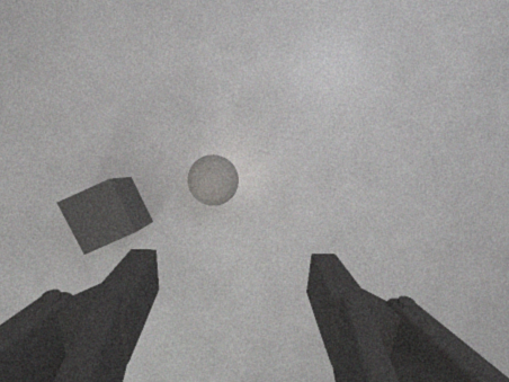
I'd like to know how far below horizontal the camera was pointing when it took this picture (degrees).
Around 85°
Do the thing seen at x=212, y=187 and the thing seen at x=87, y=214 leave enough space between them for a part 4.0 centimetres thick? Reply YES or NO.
YES
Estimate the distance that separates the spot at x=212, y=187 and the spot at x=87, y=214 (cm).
Around 13.1 centimetres
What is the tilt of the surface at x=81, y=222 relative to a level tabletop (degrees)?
Around 0°
